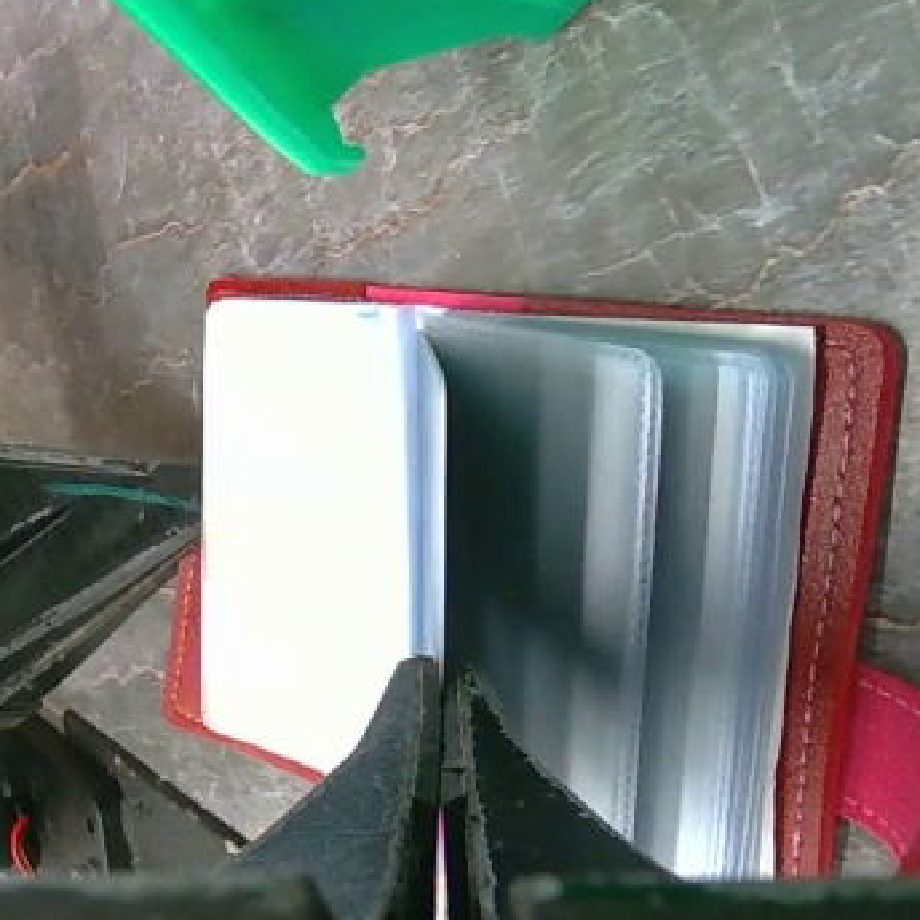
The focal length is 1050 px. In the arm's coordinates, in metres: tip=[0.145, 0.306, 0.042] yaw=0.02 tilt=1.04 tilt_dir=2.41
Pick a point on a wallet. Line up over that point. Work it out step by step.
Wallet: pixel (624, 496)
Where the gripper would land: (536, 659)
Gap right in the picture ≈ 0.016 m
Gap up in the picture ≈ 0.028 m
Picture right, in the arm's axes = (cos(yaw), sin(yaw)) = (cos(0.02), sin(0.02)) = (1.000, 0.020)
Picture up, in the arm's axes = (-sin(yaw), cos(yaw)) = (-0.020, 1.000)
Move = gap right · picture right + gap up · picture up = 0.016 · (1.000, 0.020) + 0.028 · (-0.020, 1.000) = (0.015, 0.028) m
Target = tip + move = (0.145, 0.306) + (0.015, 0.028) = (0.160, 0.334) m
Distance to move = √(0.015² + 0.028²) = 0.032 m
Lined up before moving (within 0.02 m)? 0.032 ≥ 0.02, so no
